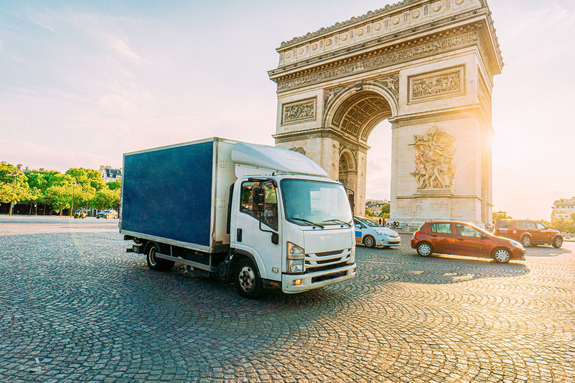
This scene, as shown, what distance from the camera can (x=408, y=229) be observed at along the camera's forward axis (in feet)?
69.6

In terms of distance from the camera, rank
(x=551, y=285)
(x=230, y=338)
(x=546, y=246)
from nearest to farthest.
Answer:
1. (x=230, y=338)
2. (x=551, y=285)
3. (x=546, y=246)

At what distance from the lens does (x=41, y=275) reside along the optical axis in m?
6.97

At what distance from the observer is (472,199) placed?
64.3ft

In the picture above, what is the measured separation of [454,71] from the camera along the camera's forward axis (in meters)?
20.7

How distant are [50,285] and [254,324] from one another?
4.37 meters

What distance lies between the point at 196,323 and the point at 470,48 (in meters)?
22.6

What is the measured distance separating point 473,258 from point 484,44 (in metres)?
17.1

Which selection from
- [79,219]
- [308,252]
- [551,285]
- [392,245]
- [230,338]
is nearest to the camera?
[230,338]

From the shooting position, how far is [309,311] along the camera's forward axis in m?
5.14

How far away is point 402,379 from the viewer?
10.1 feet

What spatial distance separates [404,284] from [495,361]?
11.6 ft

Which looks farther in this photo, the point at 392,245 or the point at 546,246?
the point at 546,246

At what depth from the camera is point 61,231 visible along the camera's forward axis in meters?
18.9

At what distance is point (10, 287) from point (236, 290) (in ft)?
13.3

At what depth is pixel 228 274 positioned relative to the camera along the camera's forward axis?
5969mm

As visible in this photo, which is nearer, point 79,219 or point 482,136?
point 482,136

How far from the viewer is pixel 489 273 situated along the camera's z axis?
8.79 meters

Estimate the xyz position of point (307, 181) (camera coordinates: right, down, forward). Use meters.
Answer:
(0.36, -0.17, 5.82)

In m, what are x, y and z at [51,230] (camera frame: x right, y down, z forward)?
(-13.97, 2.28, 19.52)

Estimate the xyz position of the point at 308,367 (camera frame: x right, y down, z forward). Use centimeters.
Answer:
(21, 175, 329)

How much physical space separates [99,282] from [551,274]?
430 inches
